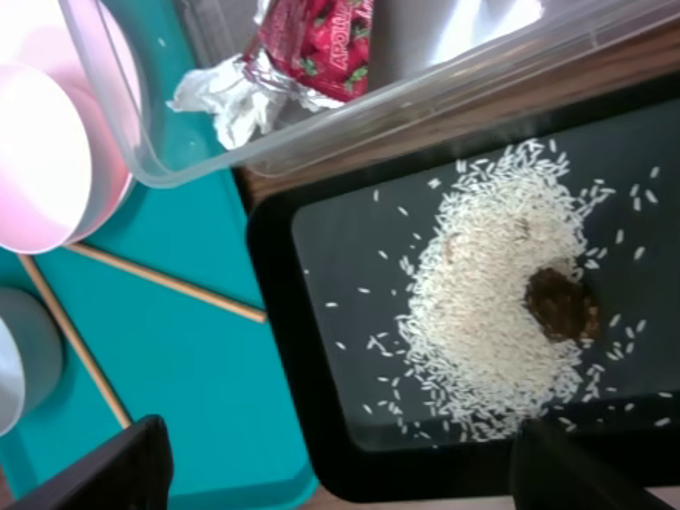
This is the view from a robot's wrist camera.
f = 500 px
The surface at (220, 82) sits 0.264m from the camera.
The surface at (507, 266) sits 0.277m from the camera.
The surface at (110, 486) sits 0.071m from the camera.
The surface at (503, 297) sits 0.280m from the camera.
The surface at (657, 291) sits 0.257m from the camera.
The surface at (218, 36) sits 0.308m from the camera.
